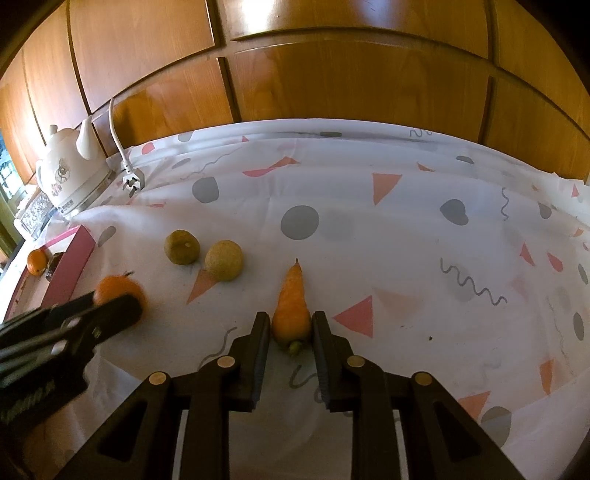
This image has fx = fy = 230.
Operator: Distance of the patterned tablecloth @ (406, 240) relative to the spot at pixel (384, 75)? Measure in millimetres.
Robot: Approximately 232mm.
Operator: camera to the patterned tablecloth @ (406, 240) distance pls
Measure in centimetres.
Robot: Approximately 15.0cm.
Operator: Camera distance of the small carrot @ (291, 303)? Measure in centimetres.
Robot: Approximately 12.0cm.
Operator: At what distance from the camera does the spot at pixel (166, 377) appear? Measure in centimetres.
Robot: Approximately 6.7cm.
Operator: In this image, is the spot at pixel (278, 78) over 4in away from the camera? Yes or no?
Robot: Yes.
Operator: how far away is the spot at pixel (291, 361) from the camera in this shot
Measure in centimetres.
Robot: Approximately 11.1cm.
